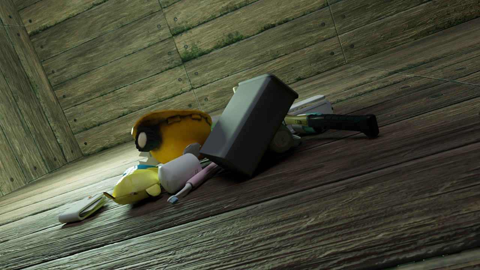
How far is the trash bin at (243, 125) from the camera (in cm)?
83.7
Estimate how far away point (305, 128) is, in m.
0.928
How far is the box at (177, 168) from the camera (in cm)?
91.0
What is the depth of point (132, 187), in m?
0.905
